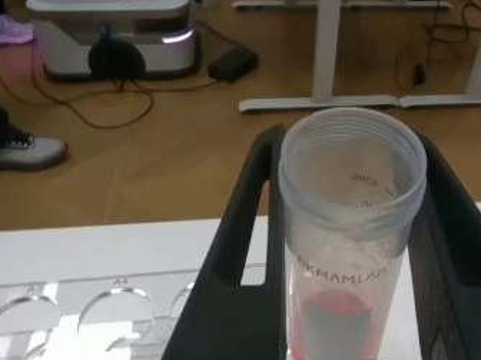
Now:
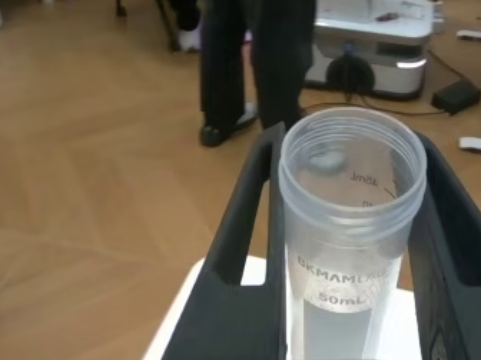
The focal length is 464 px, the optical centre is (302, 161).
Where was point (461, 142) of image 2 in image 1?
[240, 105]
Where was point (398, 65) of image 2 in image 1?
[164, 41]
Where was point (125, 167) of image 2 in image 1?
out of view
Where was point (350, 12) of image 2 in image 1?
out of view
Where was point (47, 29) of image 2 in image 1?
out of view
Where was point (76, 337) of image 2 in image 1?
out of view
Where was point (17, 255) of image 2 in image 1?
out of view
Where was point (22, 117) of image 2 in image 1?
out of view
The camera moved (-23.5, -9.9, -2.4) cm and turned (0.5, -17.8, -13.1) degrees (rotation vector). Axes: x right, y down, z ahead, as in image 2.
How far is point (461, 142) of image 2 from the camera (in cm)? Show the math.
Same point in image 1: (240, 105)
Lens distortion: small
Without the rotation = (240, 105) rotated by (-0.5, 17.8, 13.1) degrees = (398, 112)
Disparity in x = 398 - 461 = -63 px
Pixels from centre = 398 - 302 = 96 px
Depth = (focal length * move right - pixels from centre * move ahead) / disparity = (464 * (-23.5) - 96 * (-2.4)) / (-63) = (-10904 - (-230.4)) / (-63) = -10673.6 / (-63) = 169.4 cm
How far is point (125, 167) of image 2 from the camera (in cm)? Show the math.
Same point in image 1: out of view, so can't triangulate
Depth: about 155.3 cm
